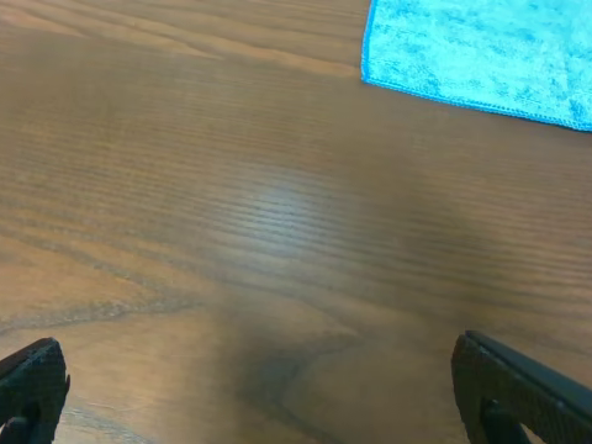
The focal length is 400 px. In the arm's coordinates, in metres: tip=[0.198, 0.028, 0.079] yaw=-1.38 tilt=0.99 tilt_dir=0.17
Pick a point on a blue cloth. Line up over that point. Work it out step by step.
Blue cloth: at (533, 59)
Where the gripper would land: (241, 413)
Gap right in the picture: about 0.216 m
Gap up in the picture: about 0.242 m
Picture right, in the arm's axes = (cos(yaw), sin(yaw)) = (cos(-1.38), sin(-1.38)) = (0.190, -0.982)
Picture up, in the arm's axes = (-sin(yaw), cos(yaw)) = (0.982, 0.190)
Move = gap right * picture right + gap up * picture up = 0.216 * (0.190, -0.982) + 0.242 * (0.982, 0.190) = (0.279, -0.166) m
Target = tip + move = (0.198, 0.028) + (0.279, -0.166) = (0.477, -0.138) m
Length of the move = sqrt(0.279^2 + (-0.166)^2) = 0.325 m
Lined up to begin with (within 0.02 m)? 0.325 >= 0.02, so no
